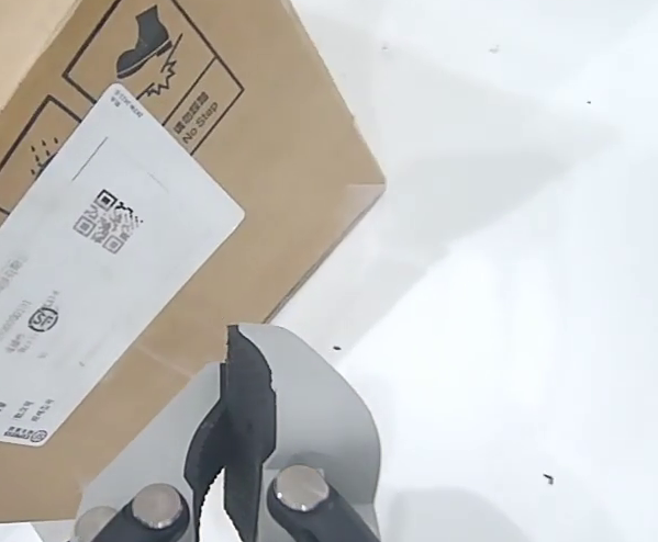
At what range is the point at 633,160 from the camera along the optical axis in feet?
0.734

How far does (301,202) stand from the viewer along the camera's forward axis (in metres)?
0.222

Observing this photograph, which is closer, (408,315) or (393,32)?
(408,315)

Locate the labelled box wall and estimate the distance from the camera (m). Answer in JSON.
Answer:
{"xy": [62, 291], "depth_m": 0.161}

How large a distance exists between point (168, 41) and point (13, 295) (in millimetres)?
86

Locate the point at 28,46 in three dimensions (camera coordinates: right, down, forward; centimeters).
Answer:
(-7.4, -5.6, 12.8)

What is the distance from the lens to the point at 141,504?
0.246 feet

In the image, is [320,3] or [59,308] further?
[320,3]

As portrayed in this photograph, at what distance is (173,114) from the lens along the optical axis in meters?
0.158

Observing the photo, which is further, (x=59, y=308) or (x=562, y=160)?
(x=562, y=160)

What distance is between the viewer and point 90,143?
144 mm

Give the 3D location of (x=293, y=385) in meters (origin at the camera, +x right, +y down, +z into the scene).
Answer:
(-0.007, 0.021, 0.095)

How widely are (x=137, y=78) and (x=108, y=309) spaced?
78 mm

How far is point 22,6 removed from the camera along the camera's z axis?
0.455ft

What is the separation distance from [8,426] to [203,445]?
126 millimetres

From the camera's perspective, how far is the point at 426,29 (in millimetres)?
283

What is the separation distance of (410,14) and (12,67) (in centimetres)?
21.2

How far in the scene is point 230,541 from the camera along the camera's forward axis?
22.6cm
